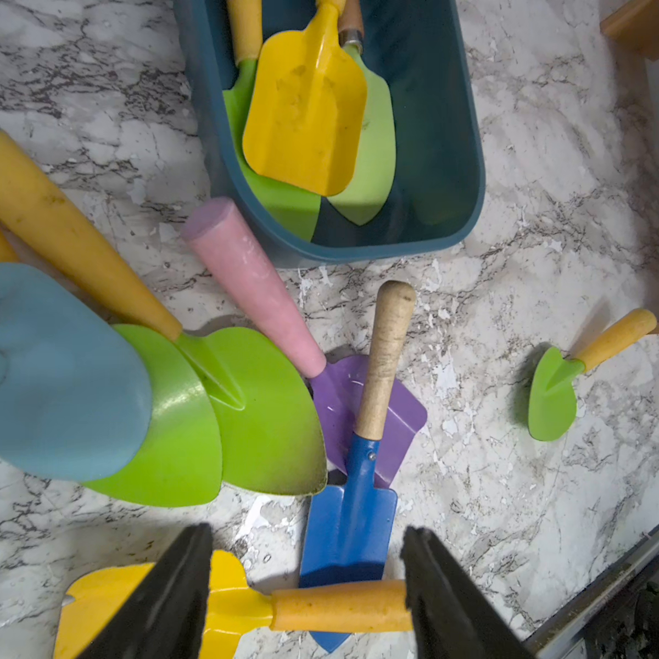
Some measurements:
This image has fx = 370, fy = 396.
With pixel x growing to the right, is the gripper's x-coordinate smaller or larger than the blue shovel at [17, 367]'s in the camera image? larger
If a sideways scanning beam hits the blue shovel at [17, 367] after the purple shovel at [218, 234], is it travelling toward the left or right? left
Dragging both straight at the camera, does the yellow plastic shovel at [310, 88] reach it after the blue shovel at [17, 367]? yes
Suppose you list the objects from nearest to farthest relative to the camera. Is the purple shovel at [218, 234] listed earlier than the yellow plastic shovel at [310, 88]? yes
